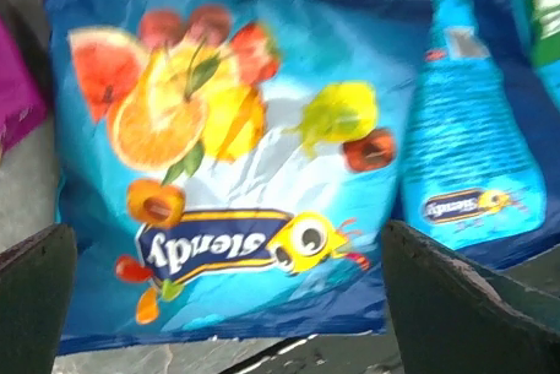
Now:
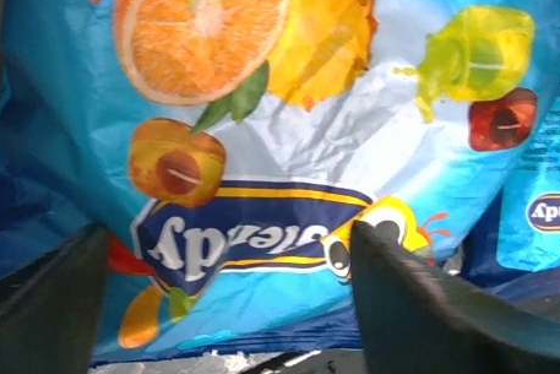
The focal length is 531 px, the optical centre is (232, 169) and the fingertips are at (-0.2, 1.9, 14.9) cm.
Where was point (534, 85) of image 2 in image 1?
[387, 125]
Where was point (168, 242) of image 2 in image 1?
[157, 250]
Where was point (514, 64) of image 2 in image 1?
[367, 114]
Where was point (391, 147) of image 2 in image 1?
[293, 178]
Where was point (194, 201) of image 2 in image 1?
[169, 224]
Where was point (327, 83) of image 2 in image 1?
[241, 145]
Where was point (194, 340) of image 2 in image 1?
[193, 322]
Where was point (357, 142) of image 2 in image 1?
[268, 178]
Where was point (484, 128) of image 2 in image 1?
[357, 157]
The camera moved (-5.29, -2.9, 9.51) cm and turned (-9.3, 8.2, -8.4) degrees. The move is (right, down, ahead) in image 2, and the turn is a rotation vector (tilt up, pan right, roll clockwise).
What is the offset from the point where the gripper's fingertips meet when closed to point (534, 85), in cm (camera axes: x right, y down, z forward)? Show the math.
In image 1: (387, 125)
Lens distortion: small
Without the rotation = (387, 125) rotated by (9.3, -8.2, 8.4) degrees = (321, 57)
Disparity in x = 321 - 534 = -213 px
Pixels from centre = 321 - 232 = 89 px
Depth = (focal length * move right - pixels from centre * move ahead) / disparity = (531 * (-5.29) - 89 * 9.51) / (-213) = (-2808.99 - 846.39) / (-213) = -3655.38 / (-213) = 17.2 cm
Right of the camera = (x - centre x) * depth / focal length = (534 - 232) * 17.2 / 531 = 9.8 cm
Down from the camera = (y - centre y) * depth / focal length = (85 - 169) * 17.2 / 531 = -2.7 cm
Offset = (right, down, depth) - fingertips = (9.8, -2.7, 17.2) - (-0.2, 1.9, 14.9) = (10.0, -4.6, 2.3) cm
Would closing now pinch that exact spot? no
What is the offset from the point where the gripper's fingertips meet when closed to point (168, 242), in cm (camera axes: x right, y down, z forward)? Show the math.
In image 1: (157, 250)
Lens distortion: small
Without the rotation = (157, 250) rotated by (9.3, -8.2, 8.4) degrees = (74, 147)
Disparity in y = 147 - 242 = -95 px
Pixels from centre = 147 - 169 = -22 px
Depth = (focal length * move down - pixels from centre * move ahead) / disparity = (531 * (-2.9) - (-22) * 9.51) / (-95) = (-1539.9 - (-209.22)) / (-95) = -1330.68 / (-95) = 14.0 cm
Right of the camera = (x - centre x) * depth / focal length = (168 - 232) * 14.0 / 531 = -1.7 cm
Down from the camera = (y - centre y) * depth / focal length = (242 - 169) * 14.0 / 531 = 1.9 cm
Offset = (right, down, depth) - fingertips = (-1.7, 1.9, 14.0) - (-0.2, 1.9, 14.9) = (-1.5, 0.0, -0.9) cm
Would closing now pinch that exact spot? yes
